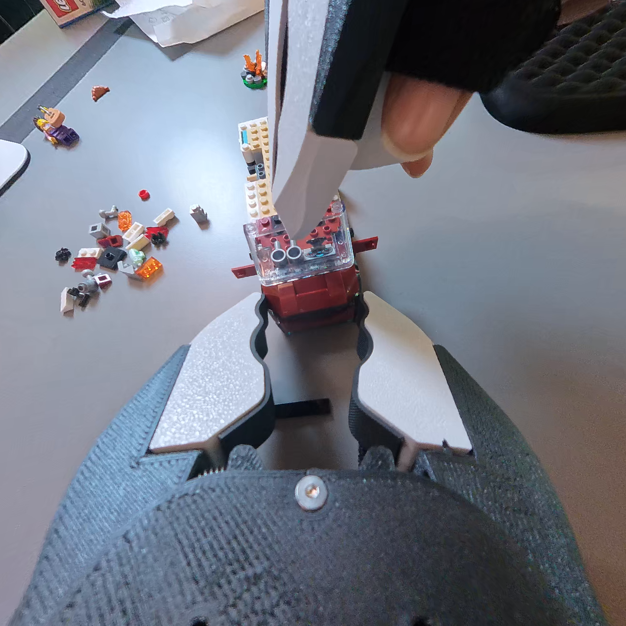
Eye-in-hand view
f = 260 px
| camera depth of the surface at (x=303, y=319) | 138 mm |
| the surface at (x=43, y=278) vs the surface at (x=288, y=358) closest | The surface at (x=288, y=358) |
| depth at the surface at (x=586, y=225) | 165 mm |
